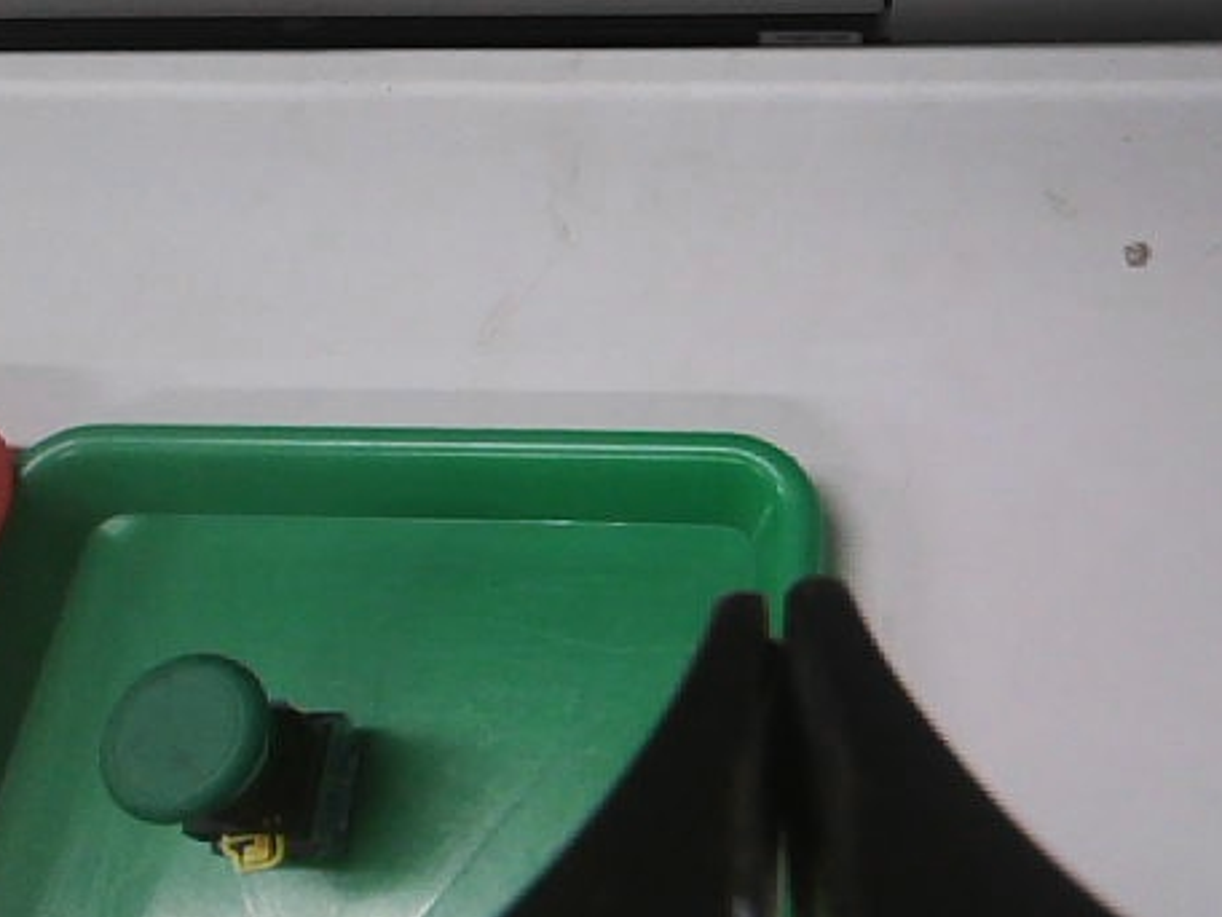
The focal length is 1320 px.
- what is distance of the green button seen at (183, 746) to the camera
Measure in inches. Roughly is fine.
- approximately 12 inches
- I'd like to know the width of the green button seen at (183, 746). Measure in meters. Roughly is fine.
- approximately 0.04 meters
